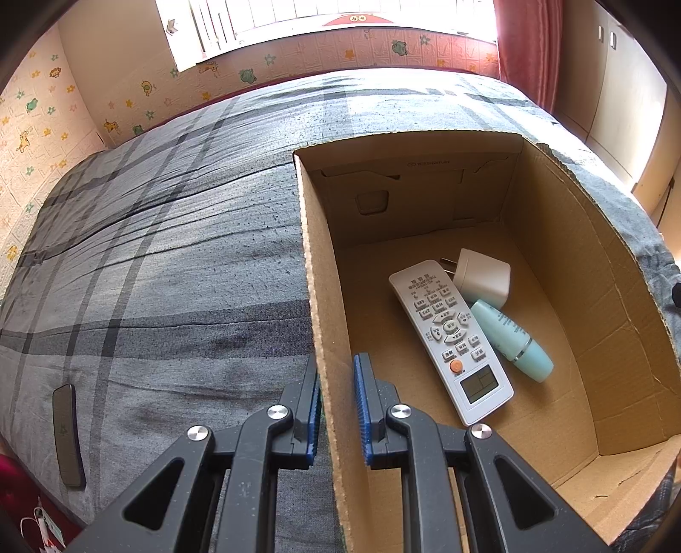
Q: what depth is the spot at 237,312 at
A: 239 mm.
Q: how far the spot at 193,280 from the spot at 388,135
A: 252 mm.
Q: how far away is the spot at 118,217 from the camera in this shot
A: 400 mm.
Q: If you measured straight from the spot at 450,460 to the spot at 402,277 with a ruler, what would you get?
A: 158 mm.
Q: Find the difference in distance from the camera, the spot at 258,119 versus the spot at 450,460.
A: 436 mm.
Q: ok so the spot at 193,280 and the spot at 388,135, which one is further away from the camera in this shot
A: The spot at 193,280.
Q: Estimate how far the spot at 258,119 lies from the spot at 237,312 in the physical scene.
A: 511 mm.
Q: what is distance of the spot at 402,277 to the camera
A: 206 mm.
